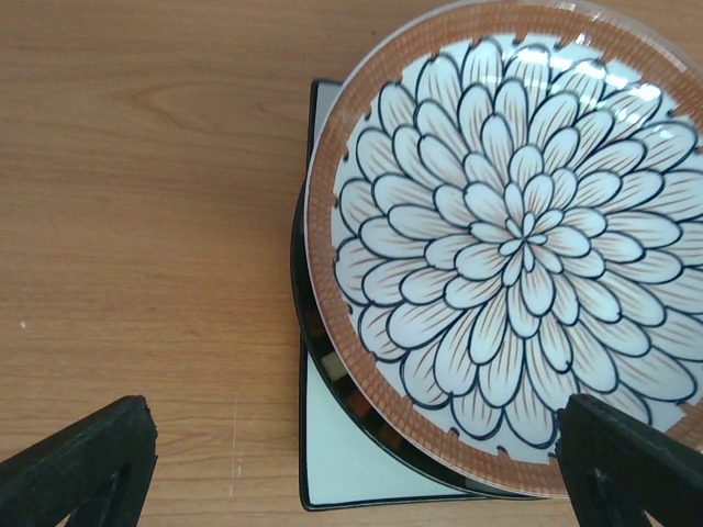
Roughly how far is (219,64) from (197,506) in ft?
0.79

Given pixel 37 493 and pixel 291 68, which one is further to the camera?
pixel 291 68

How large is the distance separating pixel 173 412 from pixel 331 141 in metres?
0.15

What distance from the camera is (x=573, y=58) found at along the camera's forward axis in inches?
7.84

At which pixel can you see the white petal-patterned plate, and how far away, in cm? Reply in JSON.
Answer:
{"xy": [516, 236], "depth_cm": 19.9}

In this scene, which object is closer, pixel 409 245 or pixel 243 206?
pixel 409 245

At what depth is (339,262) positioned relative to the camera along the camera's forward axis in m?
0.17

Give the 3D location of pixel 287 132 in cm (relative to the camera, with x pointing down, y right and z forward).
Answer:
(-7.6, -3.5, 24.7)

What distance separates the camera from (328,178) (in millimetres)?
169

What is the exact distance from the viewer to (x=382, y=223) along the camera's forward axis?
18.7 cm

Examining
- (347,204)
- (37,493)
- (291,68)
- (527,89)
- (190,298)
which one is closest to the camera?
(37,493)

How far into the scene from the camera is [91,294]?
0.22 m

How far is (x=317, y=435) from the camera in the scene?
0.20 m

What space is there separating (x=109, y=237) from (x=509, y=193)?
0.20m

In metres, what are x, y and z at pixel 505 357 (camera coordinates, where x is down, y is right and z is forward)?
(0.041, 0.070, 0.190)

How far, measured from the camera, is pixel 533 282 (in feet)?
0.64

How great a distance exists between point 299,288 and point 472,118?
11.4 cm

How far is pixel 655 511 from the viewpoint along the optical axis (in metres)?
0.06
